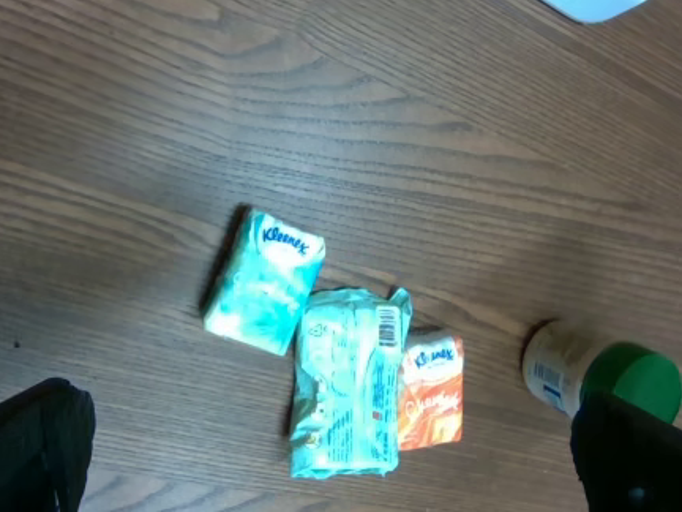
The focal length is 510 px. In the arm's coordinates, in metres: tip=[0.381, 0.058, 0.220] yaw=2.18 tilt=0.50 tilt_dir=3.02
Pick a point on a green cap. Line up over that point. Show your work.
Green cap: at (632, 372)
Going straight down, the gripper lands at: (195, 248)
Gap right in the picture ≈ 0.261 m
Gap up in the picture ≈ -0.076 m
Picture right, in the arm's axes = (cos(yaw), sin(yaw)) = (cos(2.18), sin(2.18)) = (-0.572, 0.820)
Picture up, in the arm's axes = (-sin(yaw), cos(yaw)) = (-0.820, -0.572)
Move = gap right · picture right + gap up · picture up = 0.261 · (-0.572, 0.820) + (-0.076) · (-0.820, -0.572) = (-0.087, 0.257) m
New position = tip + move = (0.381, 0.058) + (-0.087, 0.257) = (0.294, 0.315) m
Distance to move = √((-0.087)² + 0.257²) = 0.271 m
Lined up before the move (within 0.02 m)? 0.271 ≥ 0.02, so no
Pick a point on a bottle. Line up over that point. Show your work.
Bottle: at (580, 362)
Going straight down, the gripper lands at: (195, 248)
Gap right in the picture ≈ 0.252 m
Gap up in the picture ≈ -0.079 m
Picture right, in the arm's axes = (cos(yaw), sin(yaw)) = (cos(2.18), sin(2.18)) = (-0.572, 0.820)
Picture up, in the arm's axes = (-sin(yaw), cos(yaw)) = (-0.820, -0.572)
Move = gap right · picture right + gap up · picture up = 0.252 · (-0.572, 0.820) + (-0.079) · (-0.820, -0.572) = (-0.079, 0.252) m
New position = tip + move = (0.381, 0.058) + (-0.079, 0.252) = (0.302, 0.310) m
Distance to move = √((-0.079)² + 0.252²) = 0.264 m
Lined up before the move (within 0.02 m)? 0.264 ≥ 0.02, so no
